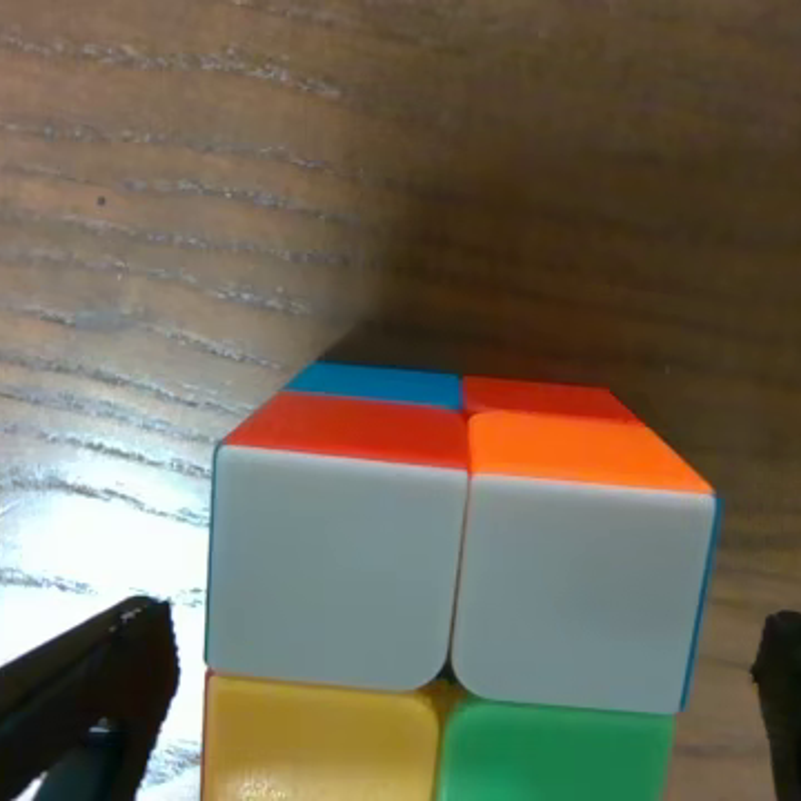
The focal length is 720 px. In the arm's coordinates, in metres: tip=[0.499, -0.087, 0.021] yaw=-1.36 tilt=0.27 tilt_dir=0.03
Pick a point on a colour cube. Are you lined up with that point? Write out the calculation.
Colour cube: at (463, 521)
Where the gripper would land: (459, 662)
Error right in the picture ~ -0.001 m
Error up in the picture ~ 0.026 m
Picture right, in the arm's axes = (cos(yaw), sin(yaw)) = (cos(-1.36), sin(-1.36)) = (0.209, -0.978)
Picture up, in the arm's axes = (-sin(yaw), cos(yaw)) = (0.978, 0.209)
Move = error right * picture right + error up * picture up = -0.001 * (0.209, -0.978) + 0.026 * (0.978, 0.209) = (0.025, 0.006) m
Goal = tip + move = (0.499, -0.087) + (0.025, 0.006) = (0.524, -0.081) m
Distance to move = sqrt(0.025**2 + 0.006**2) = 0.026 m
Lined up (within 0.02 m)? 0.026 >= 0.02, so no
